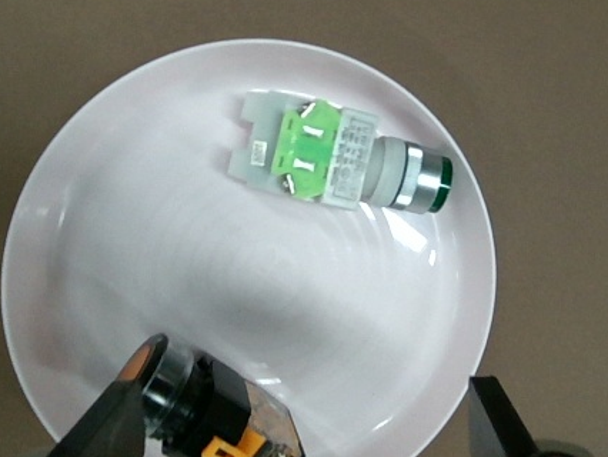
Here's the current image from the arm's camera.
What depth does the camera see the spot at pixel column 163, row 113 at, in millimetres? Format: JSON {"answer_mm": 212}
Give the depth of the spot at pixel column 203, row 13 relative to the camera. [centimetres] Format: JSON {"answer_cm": 21.6}
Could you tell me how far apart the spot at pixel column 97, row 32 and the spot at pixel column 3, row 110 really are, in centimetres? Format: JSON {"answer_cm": 4.6}
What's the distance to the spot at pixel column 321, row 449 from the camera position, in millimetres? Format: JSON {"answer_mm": 235}
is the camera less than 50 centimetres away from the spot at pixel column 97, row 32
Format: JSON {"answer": true}
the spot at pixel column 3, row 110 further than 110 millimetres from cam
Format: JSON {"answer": true}
